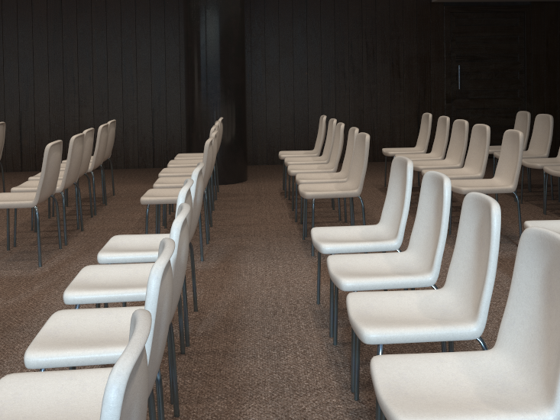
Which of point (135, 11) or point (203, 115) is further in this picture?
point (135, 11)

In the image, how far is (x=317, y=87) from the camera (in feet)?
33.0

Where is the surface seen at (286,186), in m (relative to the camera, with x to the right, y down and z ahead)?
(0.08, -0.29, 8.29)

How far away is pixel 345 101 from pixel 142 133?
3.11m

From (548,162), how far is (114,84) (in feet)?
20.4

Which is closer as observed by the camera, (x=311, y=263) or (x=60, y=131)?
(x=311, y=263)

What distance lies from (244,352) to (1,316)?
155 cm

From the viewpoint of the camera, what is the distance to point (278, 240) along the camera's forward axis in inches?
223

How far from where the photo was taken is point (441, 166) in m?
6.44

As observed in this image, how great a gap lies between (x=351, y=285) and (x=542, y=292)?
1.05 meters

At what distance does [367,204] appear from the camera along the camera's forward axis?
711cm

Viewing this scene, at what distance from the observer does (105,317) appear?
2.68m

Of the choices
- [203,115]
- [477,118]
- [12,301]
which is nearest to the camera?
[12,301]

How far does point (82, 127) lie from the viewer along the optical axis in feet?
32.7

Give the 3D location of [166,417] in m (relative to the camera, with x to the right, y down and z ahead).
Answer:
(-0.45, 0.82, 2.91)

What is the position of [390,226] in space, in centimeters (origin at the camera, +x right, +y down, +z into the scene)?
(63, 9, 392)

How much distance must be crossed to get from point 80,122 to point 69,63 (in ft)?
2.95

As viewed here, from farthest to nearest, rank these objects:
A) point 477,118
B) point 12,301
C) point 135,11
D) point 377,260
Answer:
point 477,118, point 135,11, point 12,301, point 377,260

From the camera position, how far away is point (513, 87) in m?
10.3

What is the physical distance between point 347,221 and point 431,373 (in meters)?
4.22

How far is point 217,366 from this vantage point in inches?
132

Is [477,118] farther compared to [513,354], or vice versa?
[477,118]

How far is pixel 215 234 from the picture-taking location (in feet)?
19.5
